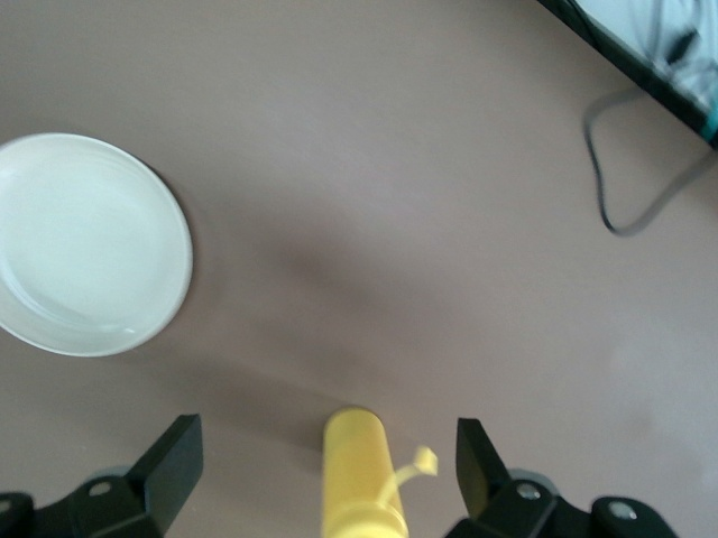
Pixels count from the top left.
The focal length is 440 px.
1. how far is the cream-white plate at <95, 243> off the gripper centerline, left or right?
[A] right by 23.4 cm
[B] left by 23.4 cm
B
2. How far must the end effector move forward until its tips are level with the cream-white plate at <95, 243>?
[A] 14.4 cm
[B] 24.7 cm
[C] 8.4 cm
B
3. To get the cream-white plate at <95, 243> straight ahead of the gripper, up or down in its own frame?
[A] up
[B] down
A
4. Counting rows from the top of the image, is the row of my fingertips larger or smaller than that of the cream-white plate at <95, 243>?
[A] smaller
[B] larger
B
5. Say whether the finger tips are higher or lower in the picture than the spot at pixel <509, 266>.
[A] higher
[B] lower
B
